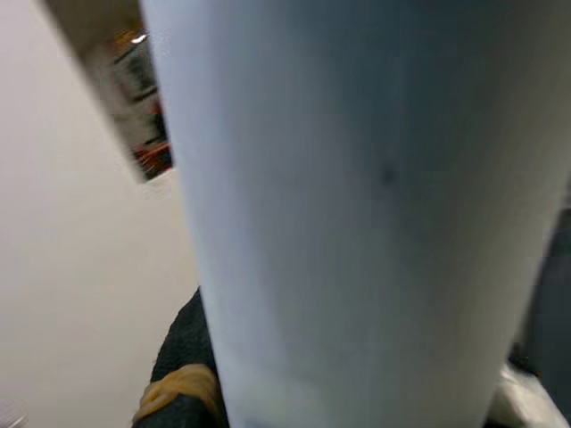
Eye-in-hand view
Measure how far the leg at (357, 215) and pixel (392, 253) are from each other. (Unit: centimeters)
about 0.8cm
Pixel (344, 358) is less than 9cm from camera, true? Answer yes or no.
yes
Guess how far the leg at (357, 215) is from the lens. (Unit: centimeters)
about 5.0cm
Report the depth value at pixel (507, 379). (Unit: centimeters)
about 6.8cm
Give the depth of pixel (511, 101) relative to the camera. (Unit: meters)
about 0.046m
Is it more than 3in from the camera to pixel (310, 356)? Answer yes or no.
no
